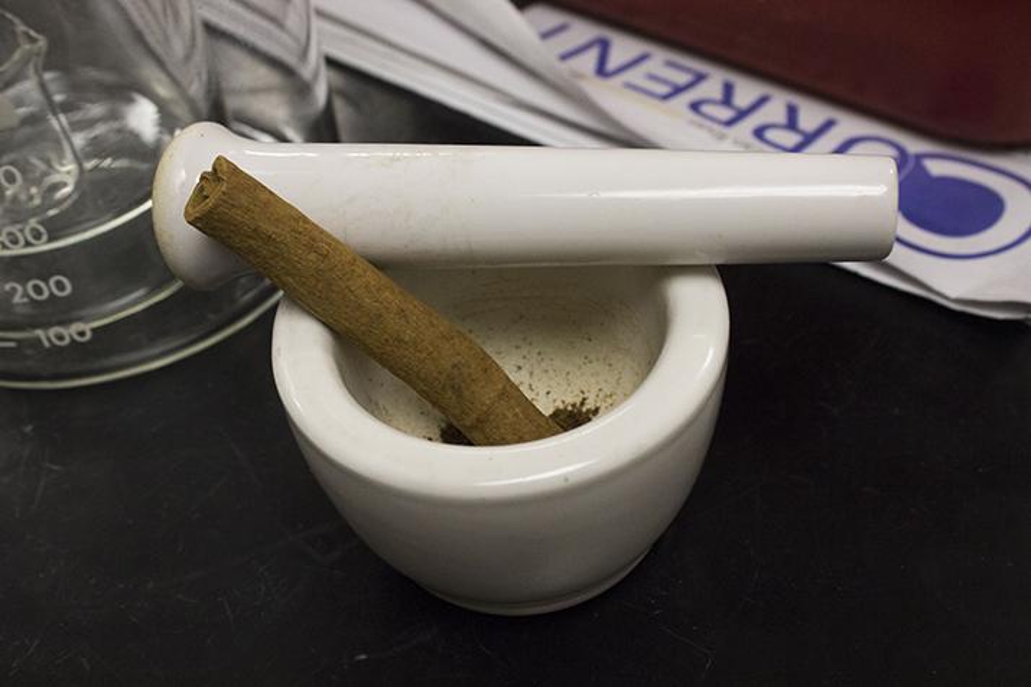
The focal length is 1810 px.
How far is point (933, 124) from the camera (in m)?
0.501
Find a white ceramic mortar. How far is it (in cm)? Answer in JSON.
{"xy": [537, 484], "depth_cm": 33.3}
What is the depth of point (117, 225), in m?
0.451
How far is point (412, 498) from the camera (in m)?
0.336
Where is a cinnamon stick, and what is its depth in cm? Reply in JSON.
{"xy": [364, 306], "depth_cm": 36.2}
